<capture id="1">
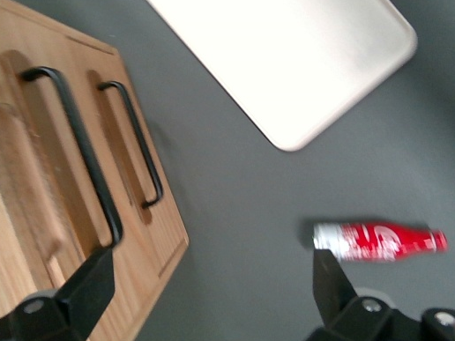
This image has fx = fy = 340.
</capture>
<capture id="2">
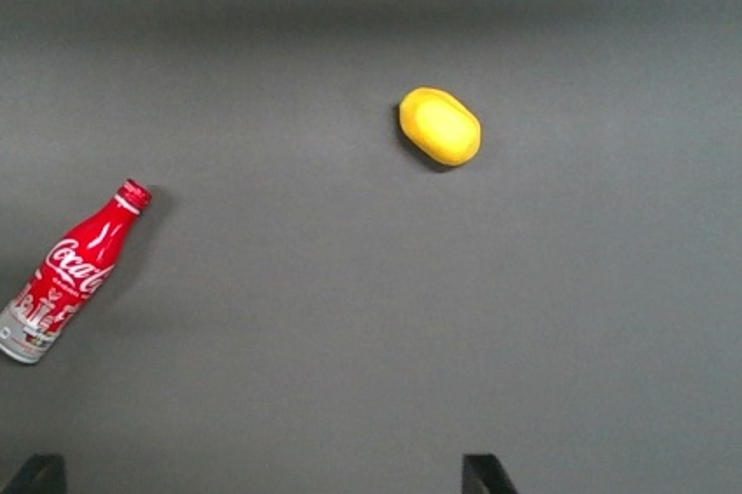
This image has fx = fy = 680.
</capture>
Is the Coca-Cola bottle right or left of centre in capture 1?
Right
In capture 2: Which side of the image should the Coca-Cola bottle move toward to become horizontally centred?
Right
